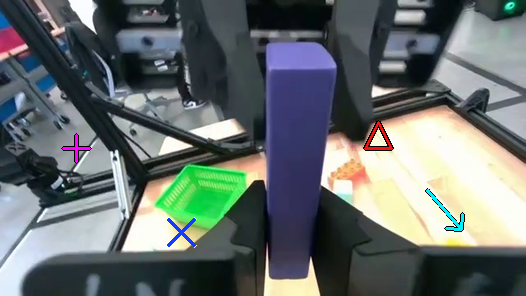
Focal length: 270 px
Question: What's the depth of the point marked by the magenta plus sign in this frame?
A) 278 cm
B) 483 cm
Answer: A) 278 cm

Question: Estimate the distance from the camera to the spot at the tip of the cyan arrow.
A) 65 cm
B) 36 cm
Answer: B) 36 cm

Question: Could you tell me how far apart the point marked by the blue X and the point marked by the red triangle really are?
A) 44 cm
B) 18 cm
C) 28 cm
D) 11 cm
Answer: A) 44 cm

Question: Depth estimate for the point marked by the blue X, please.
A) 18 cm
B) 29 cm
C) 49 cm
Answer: C) 49 cm

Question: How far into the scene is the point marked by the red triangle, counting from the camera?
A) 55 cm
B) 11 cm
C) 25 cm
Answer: A) 55 cm

